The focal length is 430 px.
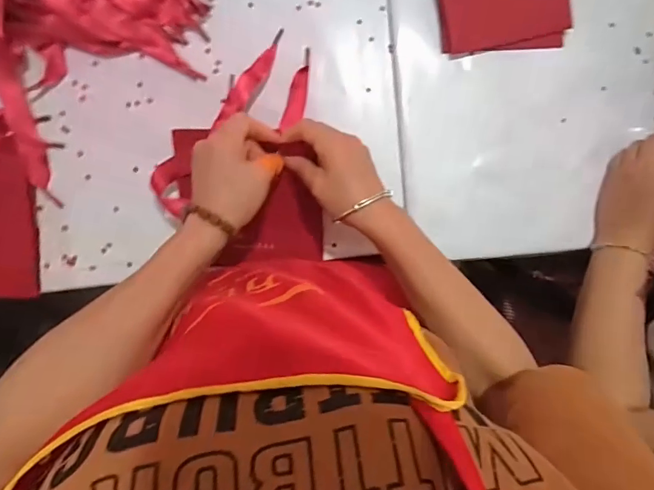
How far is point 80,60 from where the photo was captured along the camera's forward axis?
18.07 inches

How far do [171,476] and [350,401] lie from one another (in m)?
0.07

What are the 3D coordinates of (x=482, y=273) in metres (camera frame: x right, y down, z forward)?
(0.246, 0.045, 0.651)

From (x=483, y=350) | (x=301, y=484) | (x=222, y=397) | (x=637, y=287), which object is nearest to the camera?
(x=301, y=484)

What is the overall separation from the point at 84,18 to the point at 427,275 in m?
0.39

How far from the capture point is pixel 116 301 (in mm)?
337

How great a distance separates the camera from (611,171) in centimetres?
44.8

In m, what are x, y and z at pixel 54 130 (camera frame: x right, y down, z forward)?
(-0.264, -0.113, 0.466)

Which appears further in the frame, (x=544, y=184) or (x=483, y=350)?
(x=544, y=184)

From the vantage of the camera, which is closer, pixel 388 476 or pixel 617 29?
pixel 388 476

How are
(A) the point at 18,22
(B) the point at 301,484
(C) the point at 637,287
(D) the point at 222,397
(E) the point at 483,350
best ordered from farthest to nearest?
(A) the point at 18,22
(C) the point at 637,287
(E) the point at 483,350
(D) the point at 222,397
(B) the point at 301,484

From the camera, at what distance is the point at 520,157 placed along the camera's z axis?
0.46 m

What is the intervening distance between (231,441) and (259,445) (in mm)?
11

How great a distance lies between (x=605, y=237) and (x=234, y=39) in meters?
0.46

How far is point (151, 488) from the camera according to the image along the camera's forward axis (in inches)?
6.57

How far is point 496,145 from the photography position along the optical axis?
461 mm

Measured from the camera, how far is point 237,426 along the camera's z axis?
0.601 feet

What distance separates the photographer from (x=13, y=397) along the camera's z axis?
308 millimetres

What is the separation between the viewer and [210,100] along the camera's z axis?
18.12 inches

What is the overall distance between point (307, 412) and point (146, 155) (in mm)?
369

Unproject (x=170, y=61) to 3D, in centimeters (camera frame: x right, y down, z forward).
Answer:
(-15.0, -18.2, 44.9)

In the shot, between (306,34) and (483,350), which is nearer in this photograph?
(483,350)

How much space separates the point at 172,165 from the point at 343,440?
0.34m
